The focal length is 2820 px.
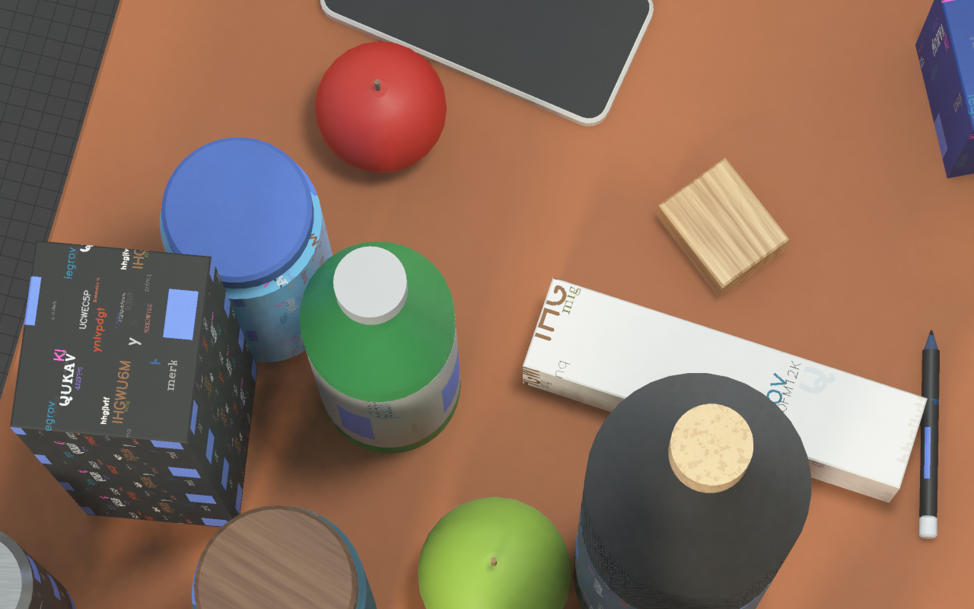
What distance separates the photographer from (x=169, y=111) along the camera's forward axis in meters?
1.377

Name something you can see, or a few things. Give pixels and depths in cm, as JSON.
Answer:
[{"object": "pen", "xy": [929, 440], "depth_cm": 132.6}]

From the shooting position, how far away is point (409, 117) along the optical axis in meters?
1.320

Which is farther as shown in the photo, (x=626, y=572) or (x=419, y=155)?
(x=419, y=155)

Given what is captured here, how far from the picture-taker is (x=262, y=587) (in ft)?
3.857

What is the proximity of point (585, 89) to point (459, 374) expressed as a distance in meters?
0.161

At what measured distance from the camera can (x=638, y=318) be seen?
1309 mm

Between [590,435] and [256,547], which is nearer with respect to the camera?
[256,547]

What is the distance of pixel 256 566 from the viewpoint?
1.178 metres

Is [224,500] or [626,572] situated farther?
[224,500]

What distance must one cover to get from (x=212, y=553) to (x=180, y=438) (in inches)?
2.98

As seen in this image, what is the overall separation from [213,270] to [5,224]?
3.203 feet

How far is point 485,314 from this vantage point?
1.351 metres

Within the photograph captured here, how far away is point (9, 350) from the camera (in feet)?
6.799

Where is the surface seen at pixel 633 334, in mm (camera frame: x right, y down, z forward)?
(68, 14, 1307)

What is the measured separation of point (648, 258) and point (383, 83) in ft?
0.509

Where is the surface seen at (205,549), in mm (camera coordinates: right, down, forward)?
(-118, 103, 1181)

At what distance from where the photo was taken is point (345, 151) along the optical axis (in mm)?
1331
